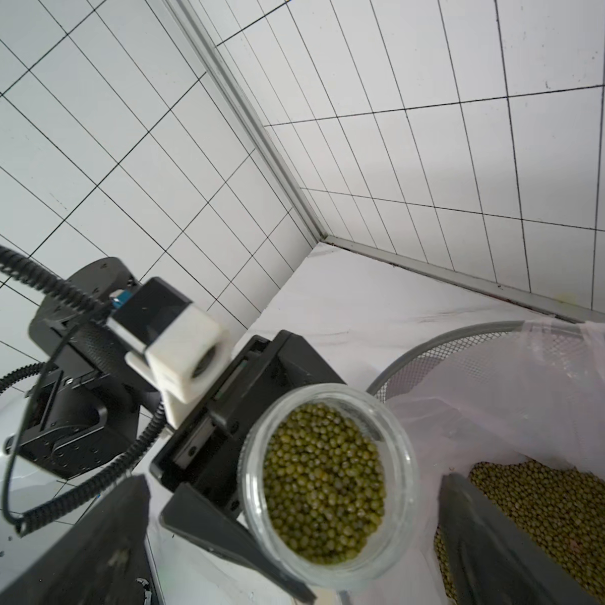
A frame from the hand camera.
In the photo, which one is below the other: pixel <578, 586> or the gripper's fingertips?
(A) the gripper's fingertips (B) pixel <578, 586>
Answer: (B) pixel <578, 586>
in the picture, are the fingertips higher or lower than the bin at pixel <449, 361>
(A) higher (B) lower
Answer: (B) lower
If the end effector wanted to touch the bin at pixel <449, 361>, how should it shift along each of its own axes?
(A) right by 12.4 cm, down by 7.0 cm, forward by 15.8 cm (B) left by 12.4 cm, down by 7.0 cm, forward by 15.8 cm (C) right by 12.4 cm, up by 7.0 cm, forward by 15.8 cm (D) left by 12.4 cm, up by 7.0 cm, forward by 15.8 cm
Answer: (A) right by 12.4 cm, down by 7.0 cm, forward by 15.8 cm
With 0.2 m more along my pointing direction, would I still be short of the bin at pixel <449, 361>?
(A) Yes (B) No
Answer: (B) No
